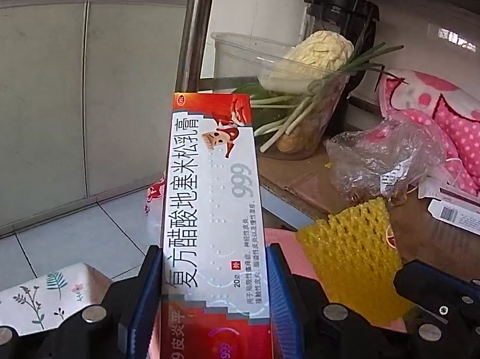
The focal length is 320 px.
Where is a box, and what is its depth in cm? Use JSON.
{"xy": [213, 231], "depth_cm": 12.5}
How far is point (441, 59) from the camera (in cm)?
51.4
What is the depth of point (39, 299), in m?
0.233
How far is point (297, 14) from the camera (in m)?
0.736
